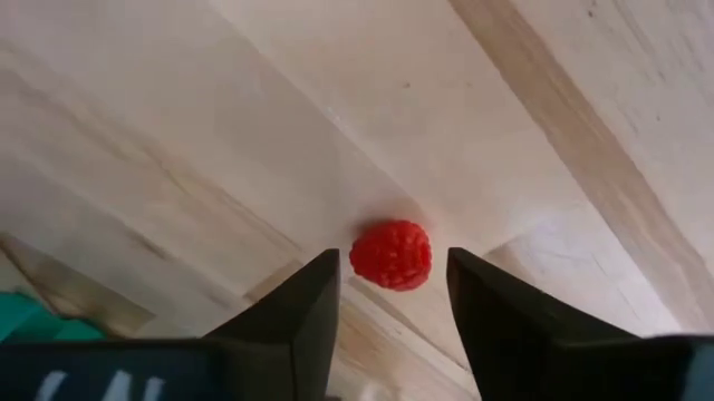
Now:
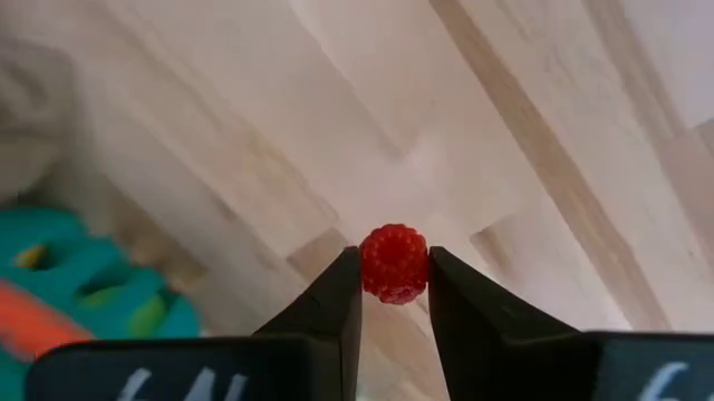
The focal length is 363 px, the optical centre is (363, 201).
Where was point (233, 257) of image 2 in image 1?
[181, 300]
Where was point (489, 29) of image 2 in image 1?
out of view
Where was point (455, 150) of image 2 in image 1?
[450, 151]
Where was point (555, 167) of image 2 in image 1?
[597, 161]
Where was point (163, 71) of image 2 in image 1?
out of view
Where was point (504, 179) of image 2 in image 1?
[523, 184]
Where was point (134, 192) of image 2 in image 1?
[31, 238]
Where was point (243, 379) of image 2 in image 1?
on the gripper
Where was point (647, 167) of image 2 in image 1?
out of view
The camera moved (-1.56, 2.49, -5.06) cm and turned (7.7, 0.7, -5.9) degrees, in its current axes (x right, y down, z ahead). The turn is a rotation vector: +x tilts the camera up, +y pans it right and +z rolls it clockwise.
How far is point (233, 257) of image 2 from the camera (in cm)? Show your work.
Match in image 1: (181, 300)
Lens distortion: small
Corrected for the turn = (181, 300) rotated by (-7.7, -0.7, 5.9) degrees = (155, 335)
Disparity in x = 155 − 233 = -78 px
Pixels from centre = 155 − 363 = -208 px
Depth = (focal length × move right − pixels from centre × move ahead) / disparity = (363 × (-1.56) − (-208) × (-5.06)) / (-78) = (-566.28 − 1052.48) / (-78) = -1618.76 / (-78) = 20.8 cm
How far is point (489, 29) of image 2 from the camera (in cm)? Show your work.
Match in image 1: out of view, so can't triangulate
Depth by eye ≈ 13.8 cm
